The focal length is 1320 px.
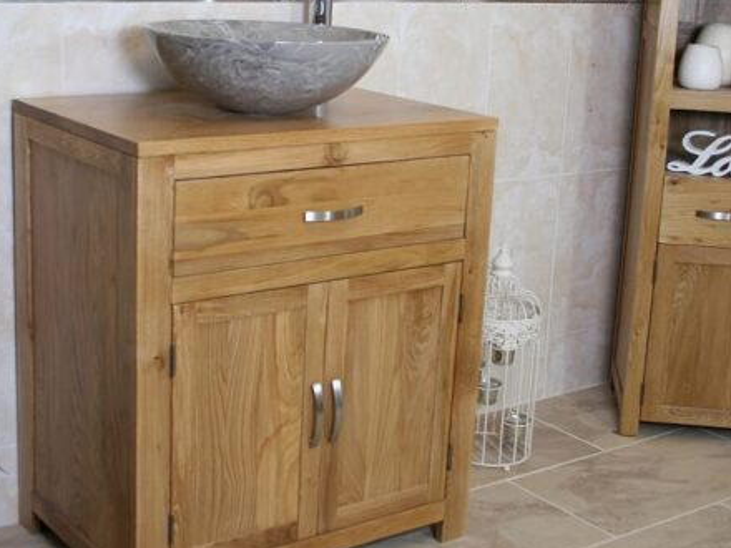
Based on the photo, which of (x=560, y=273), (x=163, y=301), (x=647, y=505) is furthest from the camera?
(x=560, y=273)

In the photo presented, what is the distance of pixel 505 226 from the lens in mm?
3125

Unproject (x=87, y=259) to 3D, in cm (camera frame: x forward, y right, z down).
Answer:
(213, -45, -2)

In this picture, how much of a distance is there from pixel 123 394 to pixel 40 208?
406 millimetres

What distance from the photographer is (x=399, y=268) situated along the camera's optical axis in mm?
2298

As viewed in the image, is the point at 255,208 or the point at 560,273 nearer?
the point at 255,208

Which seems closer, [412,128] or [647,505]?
[412,128]

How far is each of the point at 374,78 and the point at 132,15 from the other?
595mm

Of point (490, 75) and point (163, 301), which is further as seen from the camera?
point (490, 75)

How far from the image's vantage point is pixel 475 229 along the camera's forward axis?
7.85 ft

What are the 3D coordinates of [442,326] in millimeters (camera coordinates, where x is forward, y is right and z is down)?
(2402, 140, 95)

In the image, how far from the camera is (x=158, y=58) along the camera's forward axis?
234 centimetres

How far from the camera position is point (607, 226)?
3.32 m

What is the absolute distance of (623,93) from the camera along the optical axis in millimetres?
3234

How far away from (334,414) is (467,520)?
481 mm

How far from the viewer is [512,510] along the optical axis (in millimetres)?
2684

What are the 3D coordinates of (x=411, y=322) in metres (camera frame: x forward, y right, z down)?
(2.35, 0.08, 0.09)

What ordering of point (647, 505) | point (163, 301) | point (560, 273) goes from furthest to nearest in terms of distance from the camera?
point (560, 273) → point (647, 505) → point (163, 301)

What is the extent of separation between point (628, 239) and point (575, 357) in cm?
35

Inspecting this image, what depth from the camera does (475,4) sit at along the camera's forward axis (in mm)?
2905

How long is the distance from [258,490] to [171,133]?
631mm

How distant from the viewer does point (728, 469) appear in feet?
9.67

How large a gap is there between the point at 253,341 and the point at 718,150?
1.37 metres
